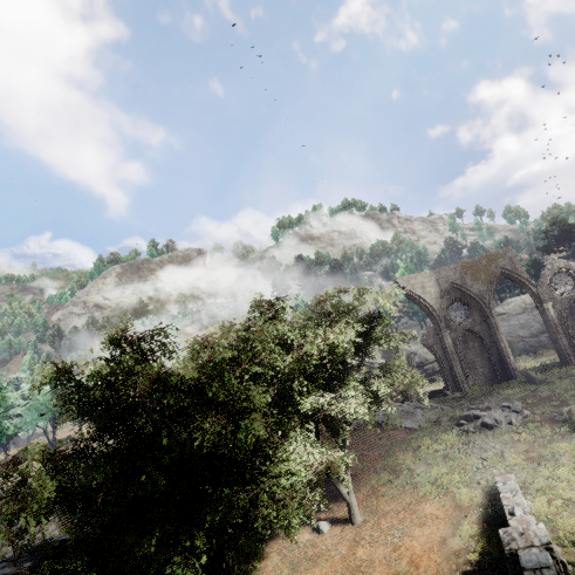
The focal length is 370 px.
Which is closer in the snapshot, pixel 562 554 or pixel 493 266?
pixel 562 554

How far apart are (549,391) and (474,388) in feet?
16.4

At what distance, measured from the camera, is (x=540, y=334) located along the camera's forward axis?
126 feet

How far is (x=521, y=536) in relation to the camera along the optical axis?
11014 mm

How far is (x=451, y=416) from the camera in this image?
24.4 meters

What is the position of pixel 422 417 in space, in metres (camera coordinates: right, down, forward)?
(9.08, 8.56, 25.13)

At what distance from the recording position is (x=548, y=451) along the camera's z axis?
55.4 feet

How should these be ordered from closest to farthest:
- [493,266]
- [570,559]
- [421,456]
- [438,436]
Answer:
[570,559]
[421,456]
[438,436]
[493,266]

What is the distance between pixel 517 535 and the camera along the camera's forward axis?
11.2 meters

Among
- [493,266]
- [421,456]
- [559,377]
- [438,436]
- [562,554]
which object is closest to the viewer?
[562,554]

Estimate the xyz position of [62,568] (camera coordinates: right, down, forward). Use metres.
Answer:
(-4.56, 5.73, 8.66)

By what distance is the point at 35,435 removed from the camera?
3152 inches

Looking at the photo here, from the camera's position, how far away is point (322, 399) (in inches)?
589

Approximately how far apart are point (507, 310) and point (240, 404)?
143 ft

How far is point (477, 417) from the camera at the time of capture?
2180 centimetres

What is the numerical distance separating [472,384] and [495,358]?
125 inches

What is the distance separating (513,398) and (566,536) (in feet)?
43.1

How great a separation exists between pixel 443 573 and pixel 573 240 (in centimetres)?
4853

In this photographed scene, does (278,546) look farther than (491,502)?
Yes

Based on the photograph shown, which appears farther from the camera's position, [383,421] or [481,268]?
[481,268]

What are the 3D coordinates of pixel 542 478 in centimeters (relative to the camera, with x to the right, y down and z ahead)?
(1057, 780, 1535)

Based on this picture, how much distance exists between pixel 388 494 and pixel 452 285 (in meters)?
18.0

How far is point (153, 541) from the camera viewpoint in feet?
28.3
